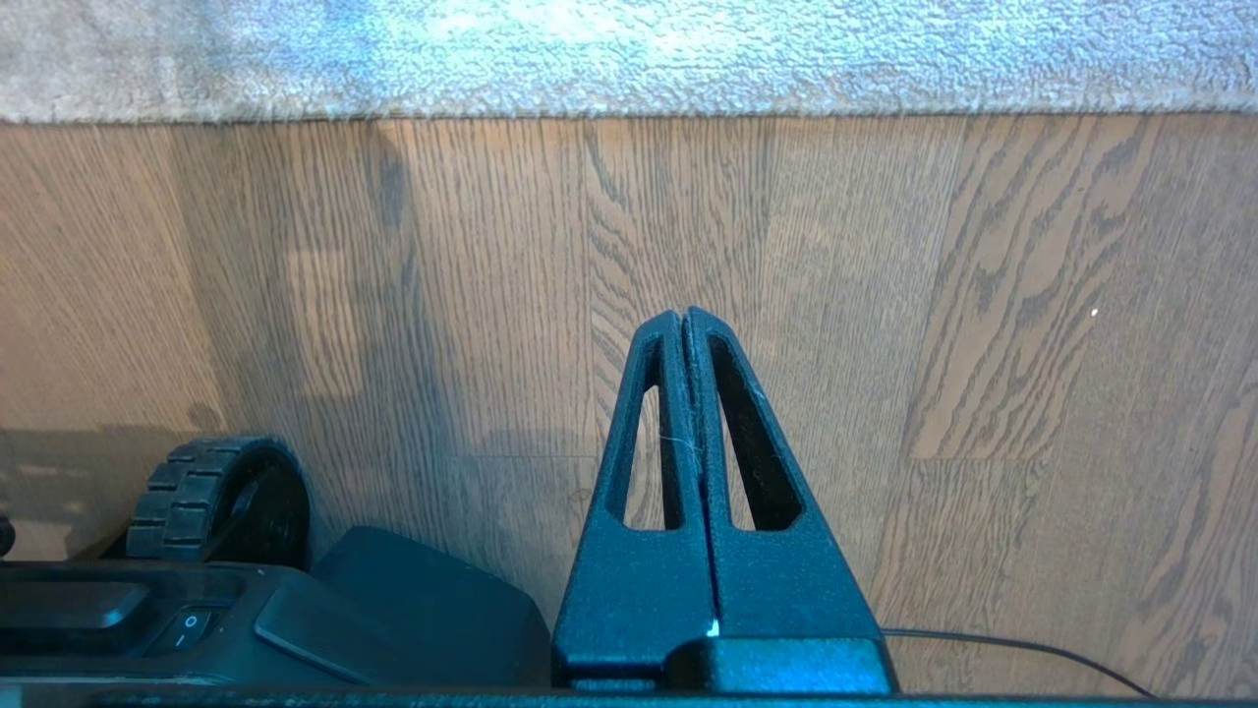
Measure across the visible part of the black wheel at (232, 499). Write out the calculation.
Real span: about 12.4 cm
Opposite edges: (144, 495), (308, 503)
Apparent span = sqrt((308 - 144)^2 + (503 - 495)^2) = 164 px
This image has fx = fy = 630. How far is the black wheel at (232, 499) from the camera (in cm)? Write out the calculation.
Depth = focal length * real span / apparent span = 630 * 12.4 / 164 = 47.6 cm
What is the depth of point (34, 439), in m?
0.538
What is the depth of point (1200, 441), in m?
0.512
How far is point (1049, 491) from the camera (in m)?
0.528
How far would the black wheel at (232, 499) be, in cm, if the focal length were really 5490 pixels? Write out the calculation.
Depth = focal length * real span / apparent span = 5490 * 12.4 / 164 = 415.1 cm
